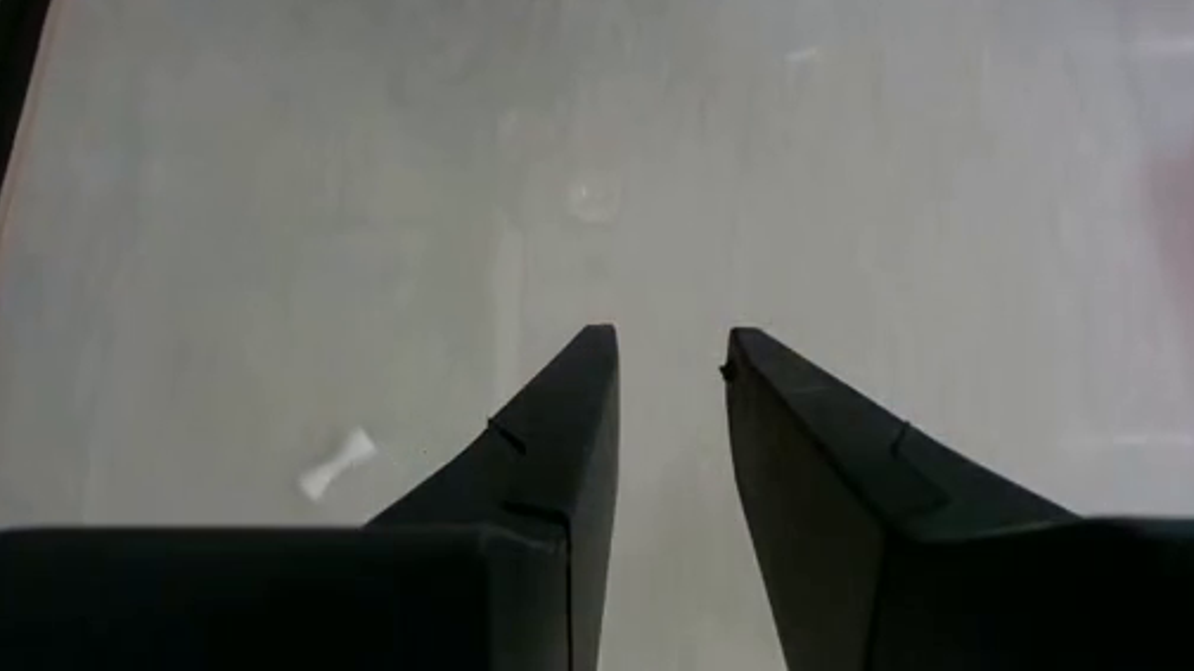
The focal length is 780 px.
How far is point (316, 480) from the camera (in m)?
0.24
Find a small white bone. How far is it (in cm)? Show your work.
Pixel: (354, 454)
Edges: (304, 494), (368, 438)
Size in pixels = √((368 − 304)² + (494 − 438)²) = 85 px
Physical size ≈ 2.5 cm
Distance = focal length × physical size ÷ size in pixels = 780 × 2.5 ÷ 85 = 22.9 cm
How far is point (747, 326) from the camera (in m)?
0.26
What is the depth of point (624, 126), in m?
0.28
